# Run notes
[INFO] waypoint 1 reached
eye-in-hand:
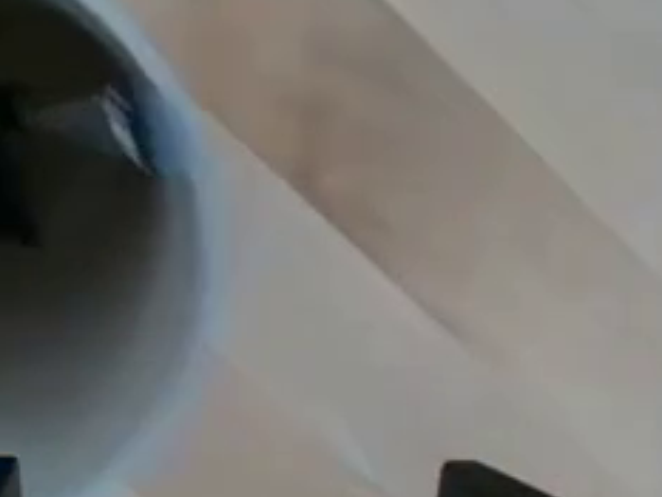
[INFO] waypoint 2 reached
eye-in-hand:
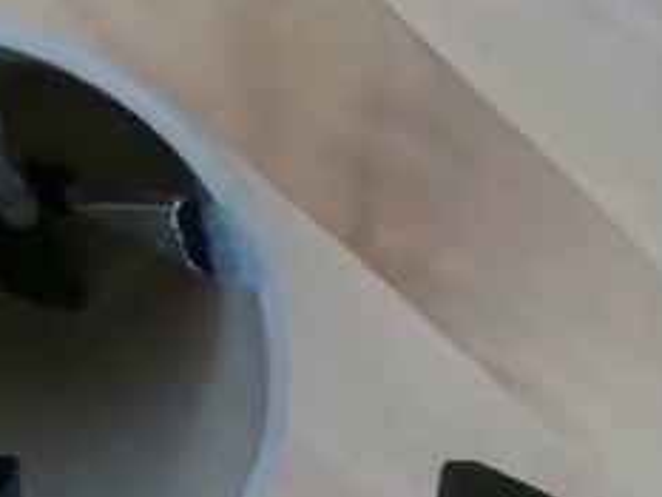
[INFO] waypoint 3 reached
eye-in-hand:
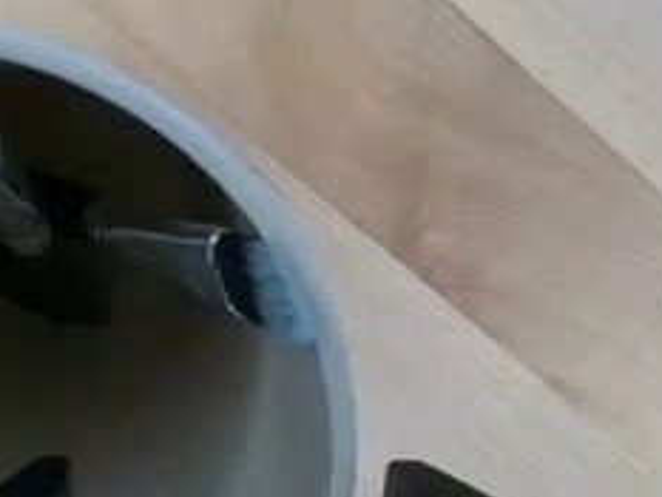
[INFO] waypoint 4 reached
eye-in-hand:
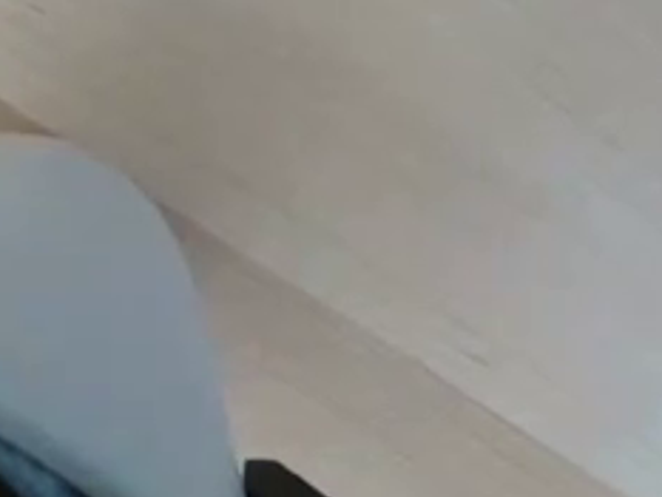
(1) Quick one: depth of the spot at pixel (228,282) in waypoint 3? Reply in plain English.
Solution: About 3.6 inches.
